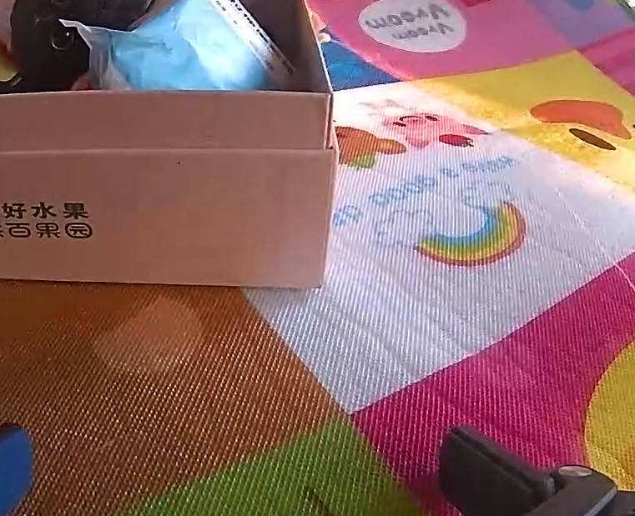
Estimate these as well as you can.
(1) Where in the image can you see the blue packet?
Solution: column 179, row 50
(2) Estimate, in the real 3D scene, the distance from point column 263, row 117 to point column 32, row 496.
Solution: Approximately 11.8 centimeters.
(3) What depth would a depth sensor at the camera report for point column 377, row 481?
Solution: Approximately 14.7 centimeters.
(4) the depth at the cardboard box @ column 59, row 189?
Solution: Approximately 17.6 centimeters.
